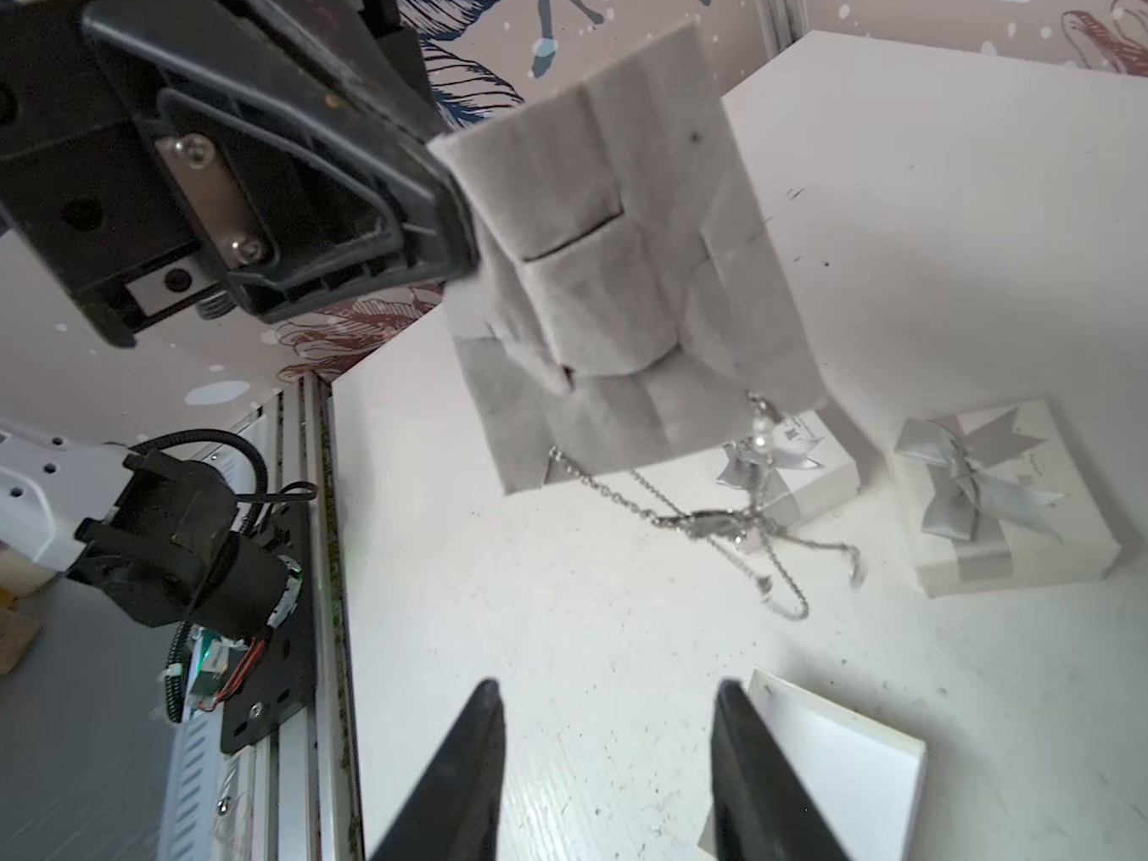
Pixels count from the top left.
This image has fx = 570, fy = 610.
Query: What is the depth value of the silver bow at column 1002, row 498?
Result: 0.254 metres
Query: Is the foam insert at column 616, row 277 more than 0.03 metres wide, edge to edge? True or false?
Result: true
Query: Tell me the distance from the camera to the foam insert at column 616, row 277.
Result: 0.094 metres
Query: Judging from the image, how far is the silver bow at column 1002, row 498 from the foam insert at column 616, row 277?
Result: 0.245 metres
